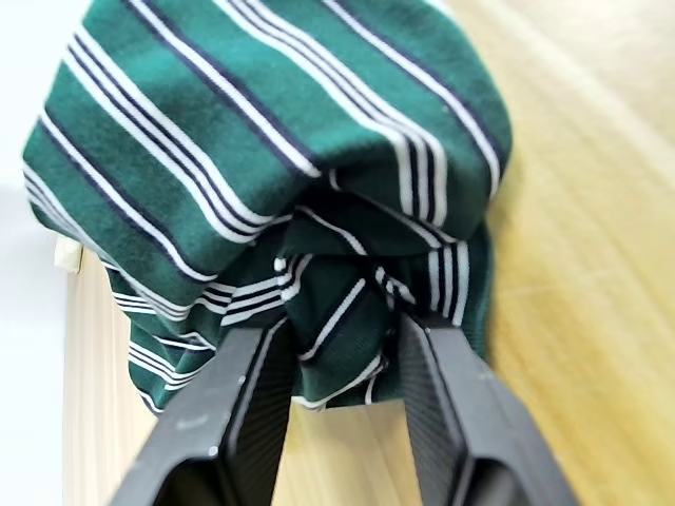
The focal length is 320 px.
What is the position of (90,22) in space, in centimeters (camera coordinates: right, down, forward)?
(-6.6, -6.7, 8.2)

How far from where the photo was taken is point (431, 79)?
0.078 m

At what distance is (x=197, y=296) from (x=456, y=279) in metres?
0.074

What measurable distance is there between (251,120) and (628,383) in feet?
0.348

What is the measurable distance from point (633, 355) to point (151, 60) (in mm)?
137

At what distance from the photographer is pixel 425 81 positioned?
78 mm

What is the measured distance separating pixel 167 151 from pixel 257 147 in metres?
0.027

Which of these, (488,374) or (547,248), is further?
(547,248)

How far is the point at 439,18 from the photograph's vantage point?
0.257ft

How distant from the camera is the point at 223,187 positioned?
0.261ft

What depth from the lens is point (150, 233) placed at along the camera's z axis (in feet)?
0.291

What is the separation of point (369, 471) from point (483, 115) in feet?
0.392

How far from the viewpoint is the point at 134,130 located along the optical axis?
8.3 cm

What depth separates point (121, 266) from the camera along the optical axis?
93 mm

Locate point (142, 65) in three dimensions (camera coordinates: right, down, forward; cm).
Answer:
(-5.1, -5.5, 8.2)

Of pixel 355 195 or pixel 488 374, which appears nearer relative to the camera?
pixel 488 374

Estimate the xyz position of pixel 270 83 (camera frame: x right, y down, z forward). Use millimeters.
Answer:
(-18, -48, 78)

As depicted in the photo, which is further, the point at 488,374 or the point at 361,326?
the point at 361,326

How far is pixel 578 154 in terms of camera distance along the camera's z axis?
0.268 feet

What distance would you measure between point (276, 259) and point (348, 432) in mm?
81

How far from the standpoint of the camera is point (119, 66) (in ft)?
0.269
